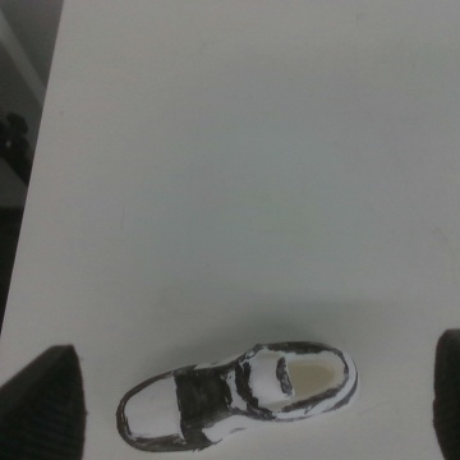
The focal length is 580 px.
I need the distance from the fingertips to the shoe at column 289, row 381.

Right now, the shoe is 242 mm from the gripper tips.

